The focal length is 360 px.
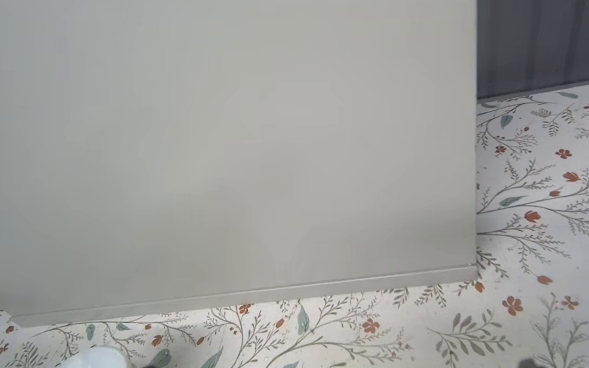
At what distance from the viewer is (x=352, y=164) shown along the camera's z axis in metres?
0.27

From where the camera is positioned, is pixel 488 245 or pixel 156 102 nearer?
pixel 156 102

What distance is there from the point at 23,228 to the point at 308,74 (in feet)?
0.99

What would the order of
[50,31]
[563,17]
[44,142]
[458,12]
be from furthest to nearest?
1. [563,17]
2. [44,142]
3. [50,31]
4. [458,12]

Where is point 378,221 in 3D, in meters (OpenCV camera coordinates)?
(0.072, 0.029, 0.299)

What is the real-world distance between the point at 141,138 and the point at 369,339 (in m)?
0.24

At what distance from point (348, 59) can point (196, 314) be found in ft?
1.04

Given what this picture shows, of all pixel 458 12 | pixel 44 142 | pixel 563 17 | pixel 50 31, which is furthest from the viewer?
pixel 563 17

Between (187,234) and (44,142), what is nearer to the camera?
(44,142)

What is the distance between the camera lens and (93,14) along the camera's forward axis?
0.740 feet

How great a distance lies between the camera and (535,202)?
0.37 meters

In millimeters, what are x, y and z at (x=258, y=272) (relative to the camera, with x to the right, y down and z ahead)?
(-32, 80, 364)

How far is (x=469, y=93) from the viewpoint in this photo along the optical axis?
0.22 meters

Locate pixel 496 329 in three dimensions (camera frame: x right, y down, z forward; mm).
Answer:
(173, 117, 291)

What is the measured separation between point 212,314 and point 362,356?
172 mm

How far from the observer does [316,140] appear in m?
0.26

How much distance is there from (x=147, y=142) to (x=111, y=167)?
0.143 ft

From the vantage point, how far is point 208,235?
337mm

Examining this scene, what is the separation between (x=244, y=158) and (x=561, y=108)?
45.0 cm

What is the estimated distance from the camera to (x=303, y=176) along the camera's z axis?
0.28 m

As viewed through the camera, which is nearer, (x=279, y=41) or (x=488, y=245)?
(x=279, y=41)

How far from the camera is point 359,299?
1.178 ft

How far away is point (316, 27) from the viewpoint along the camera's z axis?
0.21 meters
